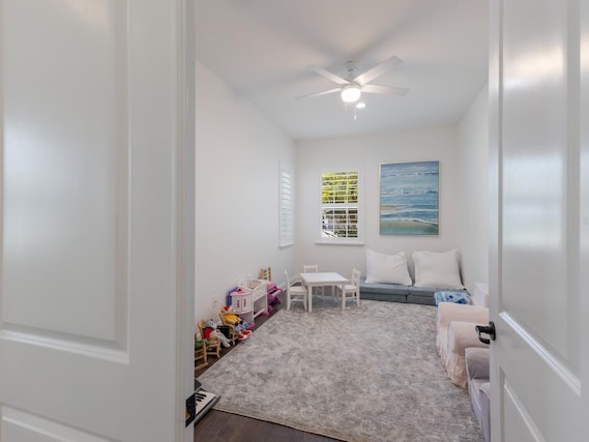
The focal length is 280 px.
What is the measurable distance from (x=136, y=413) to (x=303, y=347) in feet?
7.55

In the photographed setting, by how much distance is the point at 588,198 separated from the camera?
44cm

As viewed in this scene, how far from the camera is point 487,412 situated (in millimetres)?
1459

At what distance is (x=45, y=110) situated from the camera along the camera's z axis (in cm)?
66

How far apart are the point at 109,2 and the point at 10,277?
2.34 feet

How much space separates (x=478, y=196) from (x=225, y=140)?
10.3ft

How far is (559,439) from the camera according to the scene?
1.78 feet

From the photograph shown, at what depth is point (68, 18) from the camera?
64 cm

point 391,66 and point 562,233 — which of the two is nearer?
point 562,233

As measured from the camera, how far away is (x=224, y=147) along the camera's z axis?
3208mm

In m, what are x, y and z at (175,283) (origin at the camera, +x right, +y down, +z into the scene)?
(-0.24, 0.13, 0.56)

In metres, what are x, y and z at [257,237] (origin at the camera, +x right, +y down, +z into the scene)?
(-0.54, 0.24, 4.00)

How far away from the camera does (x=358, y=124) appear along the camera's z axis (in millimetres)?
4573

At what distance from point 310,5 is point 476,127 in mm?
2683

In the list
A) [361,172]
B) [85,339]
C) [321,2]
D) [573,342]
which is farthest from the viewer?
[361,172]

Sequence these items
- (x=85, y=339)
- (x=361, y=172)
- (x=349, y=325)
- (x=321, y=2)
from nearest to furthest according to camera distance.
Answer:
(x=85, y=339) < (x=321, y=2) < (x=349, y=325) < (x=361, y=172)

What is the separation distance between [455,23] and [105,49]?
8.51 feet

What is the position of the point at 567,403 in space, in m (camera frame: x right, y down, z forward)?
(0.50, 0.33, 0.52)

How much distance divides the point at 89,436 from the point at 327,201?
4.92m

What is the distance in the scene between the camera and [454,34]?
2.34m

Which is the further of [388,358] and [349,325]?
[349,325]

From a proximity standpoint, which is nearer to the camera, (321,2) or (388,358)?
(321,2)

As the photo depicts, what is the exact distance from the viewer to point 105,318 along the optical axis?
23.8 inches
